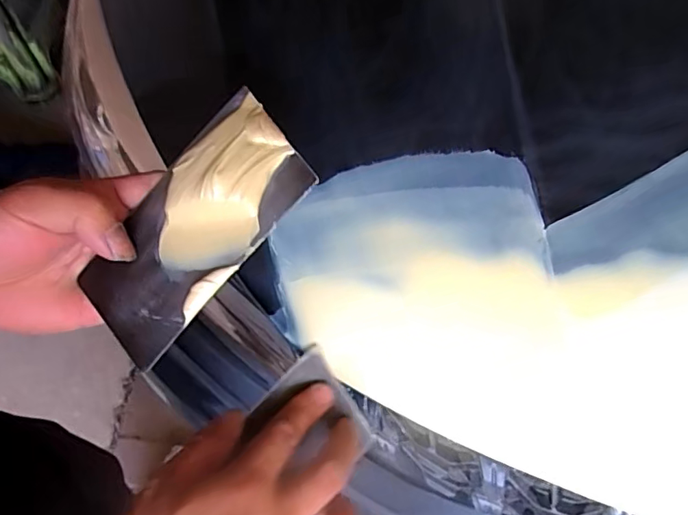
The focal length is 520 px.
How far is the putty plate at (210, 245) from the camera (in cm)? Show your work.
Edges: (282, 132), (109, 327)
True size ~ 13.1 cm
Size in the image = sqrt((282 - 109)**2 + (327 - 132)**2) = 261 px
Distance from the camera = focal length * true size / size in the image = 520 * 13.1 / 261 = 26.1 cm
